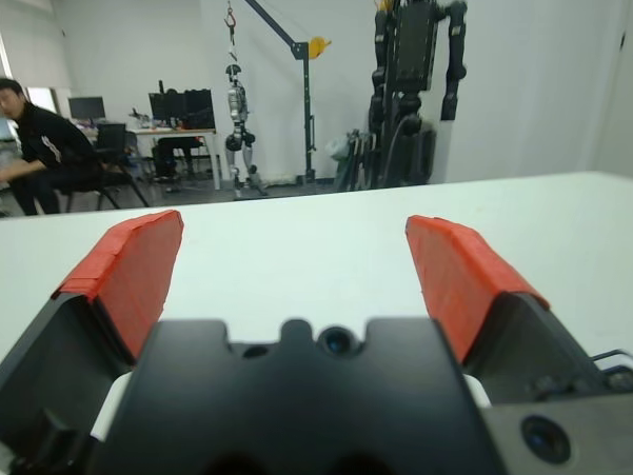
**Determine whether the point at (33, 114) is located at a distance greater than 4.1 m from the camera.**
no

**distance camera the point at (439, 290)
A rough figure will do.**
0.1 m

**Kindly provide the distance between the point at (252, 80) and the point at (297, 3). A rough figure will do.**
0.7 m

**I'm trying to figure out if the point at (297, 3) or the point at (99, 40) is closer to the camera. Which?**
the point at (297, 3)

**Depth of the point at (33, 45) from the viewer? A rough figure will do.**
3.5 m

**Distance of the point at (53, 169) from the lens? A rough figure will do.**
1.9 m

**What's the distance to the point at (252, 80) from the camera position? A rough figure will do.**
2.9 m

**Estimate the real-world distance between the point at (53, 169) and the point at (33, 45). A rough figure will do.**
3.0 m

